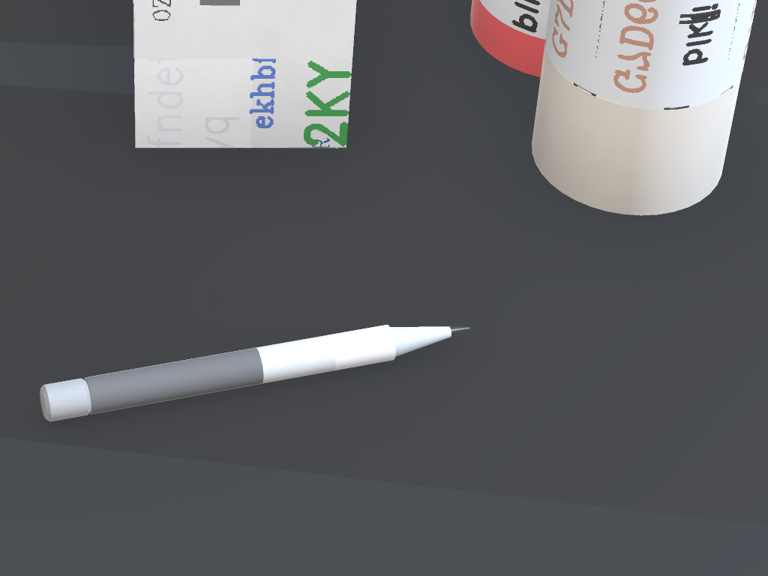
Kindly provide the distance between the pen at pixel 235,370 and the spot at 691,554.
about 13.3 cm
Does the pen at pixel 235,370 fall at a range of less than 130 cm from the camera? Yes or no?
yes
Are the camera and the spot at 691,554 separated by more than 100 cm? Yes or no?
no
From where the camera stands, is the spot at 757,16 or the spot at 327,343 closer?
the spot at 327,343
what's the real distance the spot at 574,85 to the spot at 224,40
about 10.5 cm
Give the depth of the spot at 574,85 relative to the camera.
about 70.9 cm
Guess how far the spot at 224,40 is from the lens.
about 71.3 cm
What's the as-the-crow-flies distance from the spot at 121,527 to the spot at 757,16?
about 31.6 cm
